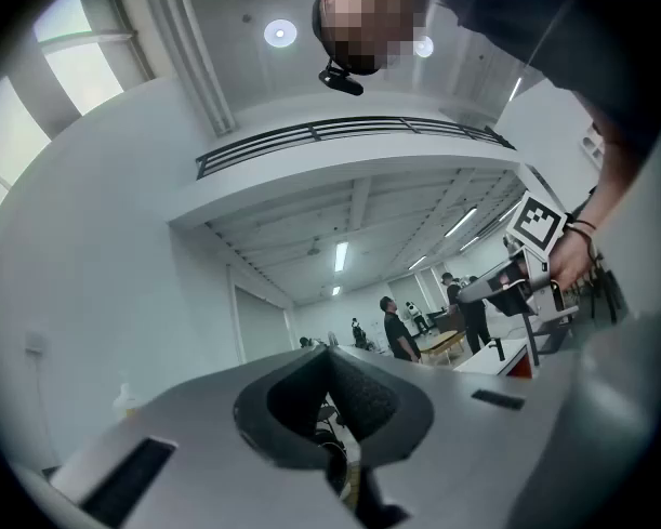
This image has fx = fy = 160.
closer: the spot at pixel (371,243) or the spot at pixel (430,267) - The spot at pixel (371,243)
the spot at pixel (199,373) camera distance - 104 centimetres
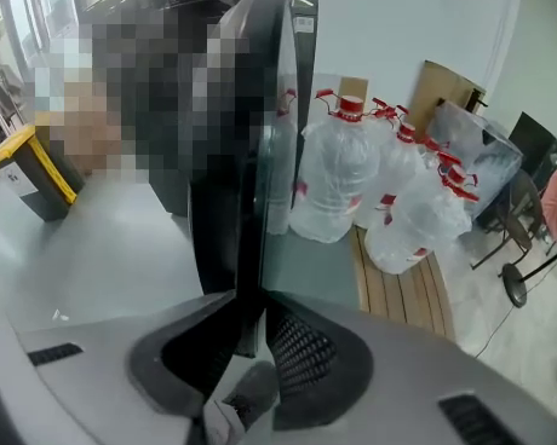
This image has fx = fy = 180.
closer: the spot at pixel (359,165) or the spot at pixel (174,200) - The spot at pixel (359,165)
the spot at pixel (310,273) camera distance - 72 centimetres
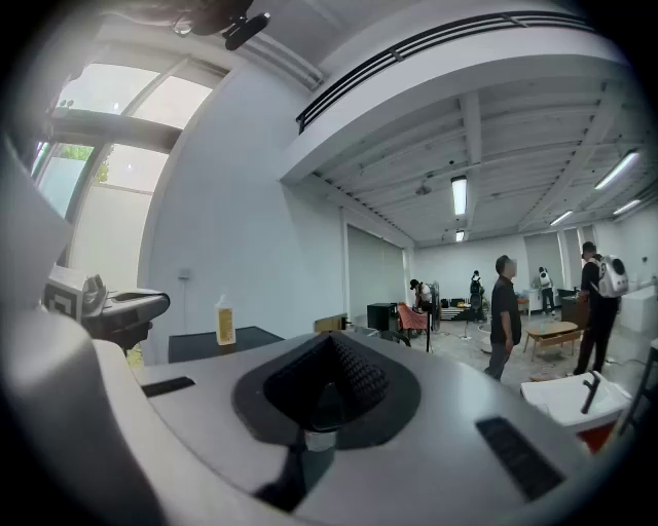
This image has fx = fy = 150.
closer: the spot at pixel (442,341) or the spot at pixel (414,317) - The spot at pixel (442,341)
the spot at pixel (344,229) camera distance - 258 centimetres
